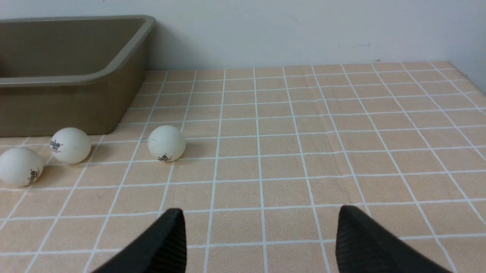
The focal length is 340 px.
**Question:** When adding a border on one side to centre the box located at <75, 102>, which side gets the border, right or left?
**Answer:** left

**Question:** Which image direction, left or right, takes a centred tool toward the ball?
**Answer:** left

